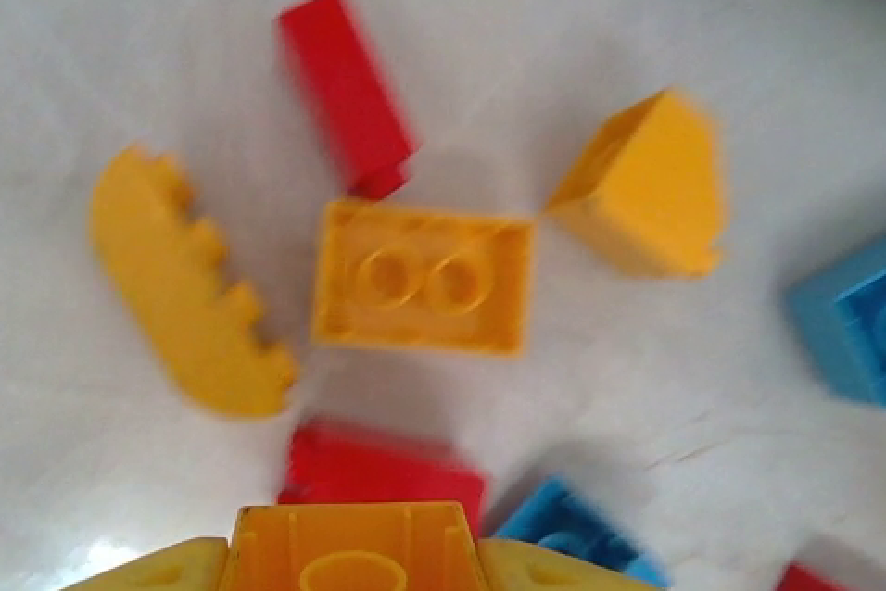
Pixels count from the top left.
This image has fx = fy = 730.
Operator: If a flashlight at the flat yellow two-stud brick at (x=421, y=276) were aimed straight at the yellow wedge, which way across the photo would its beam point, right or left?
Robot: right
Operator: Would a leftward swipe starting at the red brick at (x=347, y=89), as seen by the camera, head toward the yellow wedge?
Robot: no
